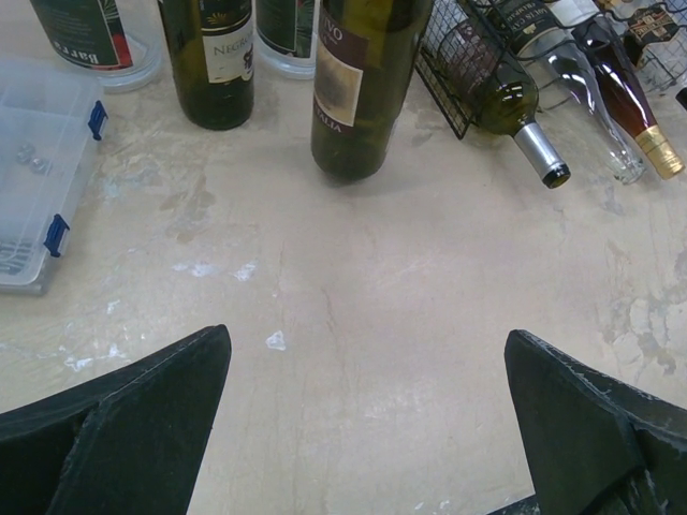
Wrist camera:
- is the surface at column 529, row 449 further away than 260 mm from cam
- No.
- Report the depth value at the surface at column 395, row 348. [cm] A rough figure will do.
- Approx. 41 cm.
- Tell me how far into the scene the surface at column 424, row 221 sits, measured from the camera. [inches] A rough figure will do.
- Approx. 19 in.
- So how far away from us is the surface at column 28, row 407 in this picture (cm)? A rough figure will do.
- Approx. 9 cm.
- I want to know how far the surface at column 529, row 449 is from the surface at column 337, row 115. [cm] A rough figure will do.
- Approx. 31 cm.
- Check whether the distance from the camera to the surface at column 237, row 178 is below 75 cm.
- Yes.
